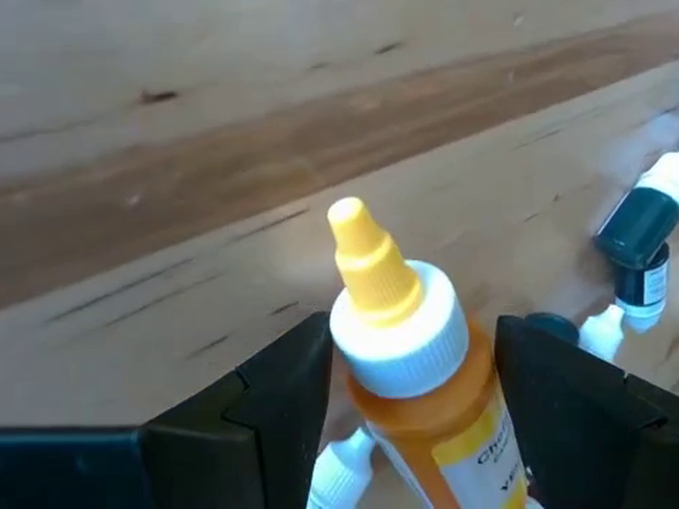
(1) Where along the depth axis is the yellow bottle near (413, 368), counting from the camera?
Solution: 8.7 cm.
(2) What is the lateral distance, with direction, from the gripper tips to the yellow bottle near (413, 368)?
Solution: 0.4 cm to the left.
